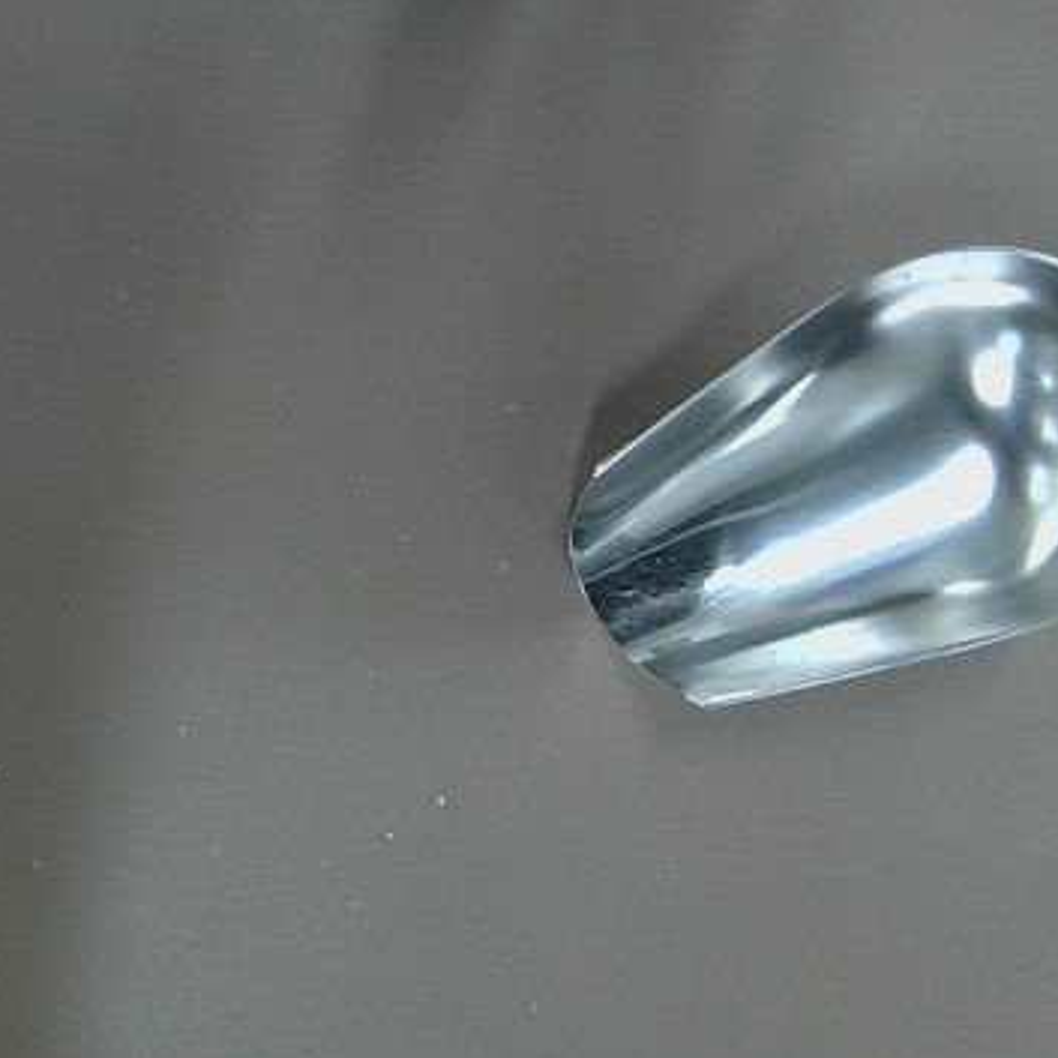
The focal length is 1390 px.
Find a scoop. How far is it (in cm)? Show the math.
Position in the image: (945, 457)
Edge pixels: (939, 256), (1035, 627)
Apparent size = √((1035 - 939)² + (627 - 256)²) = 383 px
Physical size ≈ 9.7 cm
Depth = focal length × physical size / apparent size = 1390 × 9.7 / 383 = 35.2 cm
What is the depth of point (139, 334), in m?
0.355
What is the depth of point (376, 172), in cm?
36.0
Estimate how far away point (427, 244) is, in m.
0.362
